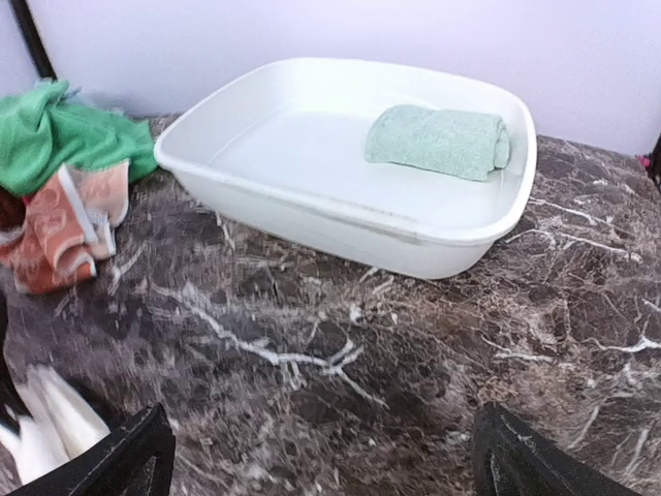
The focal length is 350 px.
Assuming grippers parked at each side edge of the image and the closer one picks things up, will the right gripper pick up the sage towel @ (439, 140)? yes
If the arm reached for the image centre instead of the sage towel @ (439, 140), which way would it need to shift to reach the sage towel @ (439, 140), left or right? right
